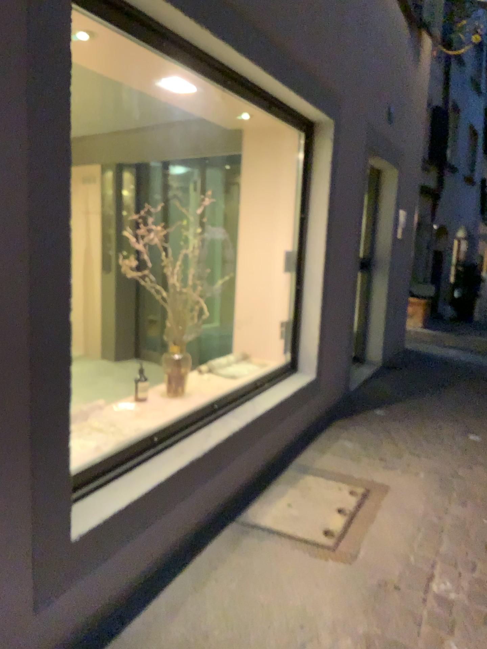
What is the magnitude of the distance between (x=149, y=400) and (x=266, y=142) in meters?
1.97

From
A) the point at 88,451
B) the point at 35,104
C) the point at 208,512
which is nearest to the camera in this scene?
the point at 35,104

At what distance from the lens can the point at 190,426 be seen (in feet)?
8.44

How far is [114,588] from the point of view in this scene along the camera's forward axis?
188 centimetres

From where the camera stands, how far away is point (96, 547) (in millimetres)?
1800

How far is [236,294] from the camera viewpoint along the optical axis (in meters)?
3.90

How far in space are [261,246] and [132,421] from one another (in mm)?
1770

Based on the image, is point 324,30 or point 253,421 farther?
point 324,30

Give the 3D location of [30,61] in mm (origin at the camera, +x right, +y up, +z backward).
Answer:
(-524, 634, -1349)

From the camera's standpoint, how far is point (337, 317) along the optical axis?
4.14 meters

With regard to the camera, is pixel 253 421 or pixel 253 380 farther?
pixel 253 380

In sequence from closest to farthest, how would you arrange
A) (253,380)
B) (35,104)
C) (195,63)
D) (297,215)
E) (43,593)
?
1. (35,104)
2. (43,593)
3. (195,63)
4. (253,380)
5. (297,215)

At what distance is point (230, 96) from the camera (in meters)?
2.84

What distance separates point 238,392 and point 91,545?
4.55ft

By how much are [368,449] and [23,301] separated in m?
2.61

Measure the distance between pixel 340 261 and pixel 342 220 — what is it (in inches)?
11.6

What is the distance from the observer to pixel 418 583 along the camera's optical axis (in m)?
2.12

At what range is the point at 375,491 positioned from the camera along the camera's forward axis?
9.37ft

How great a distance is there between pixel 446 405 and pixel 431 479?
1.58 m

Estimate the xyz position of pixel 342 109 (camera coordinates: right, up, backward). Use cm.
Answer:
(69, 143, -375)

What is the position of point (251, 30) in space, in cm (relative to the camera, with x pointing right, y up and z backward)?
(4, 129, -245)

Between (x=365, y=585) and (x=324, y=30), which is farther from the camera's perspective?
(x=324, y=30)

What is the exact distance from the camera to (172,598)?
1.94 metres
